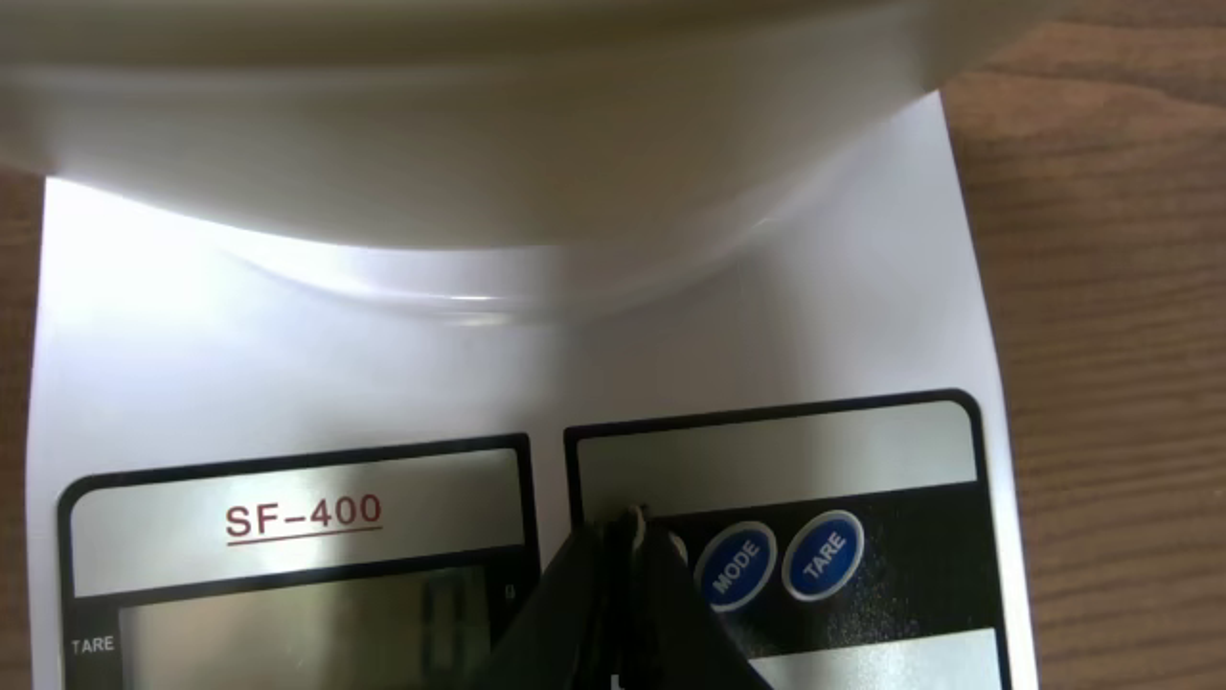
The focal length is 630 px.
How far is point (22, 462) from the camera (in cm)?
10.5
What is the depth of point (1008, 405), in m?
0.120
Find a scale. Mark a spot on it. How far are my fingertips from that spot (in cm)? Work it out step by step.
Where the fingertips would meet: at (613, 565), depth ≈ 9.5 cm
Scale: at (326, 460), depth ≈ 9.2 cm
Forward = object depth - fingertip depth = 9.2 - 9.5 = -0.3 cm
Right of the fingertips ≈ -4.2 cm
Down from the fingertips ≈ -1.7 cm
Straight-line distance = sqrt(forward^2 + right^2 + down^2) = sqrt((-0.3)^2 + (-4.2)^2 + (-1.7)^2) = 4.5 cm
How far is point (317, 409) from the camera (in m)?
0.093
